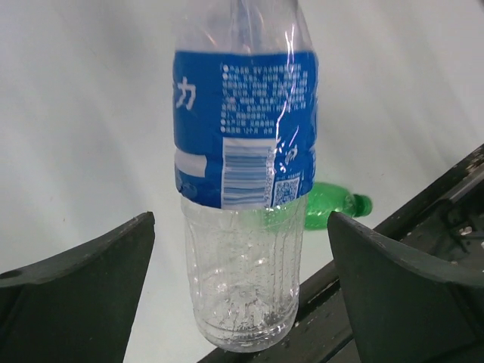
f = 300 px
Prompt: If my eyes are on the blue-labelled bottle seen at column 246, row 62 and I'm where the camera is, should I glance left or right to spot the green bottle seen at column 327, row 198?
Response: right

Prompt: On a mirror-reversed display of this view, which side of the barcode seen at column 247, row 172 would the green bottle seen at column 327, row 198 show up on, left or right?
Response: left

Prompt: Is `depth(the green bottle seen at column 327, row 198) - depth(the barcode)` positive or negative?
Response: positive

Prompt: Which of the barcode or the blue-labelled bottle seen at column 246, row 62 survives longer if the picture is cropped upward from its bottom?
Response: the blue-labelled bottle

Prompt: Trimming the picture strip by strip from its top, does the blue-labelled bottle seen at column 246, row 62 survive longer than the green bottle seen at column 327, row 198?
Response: no

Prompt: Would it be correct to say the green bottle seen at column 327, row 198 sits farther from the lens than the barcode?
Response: yes

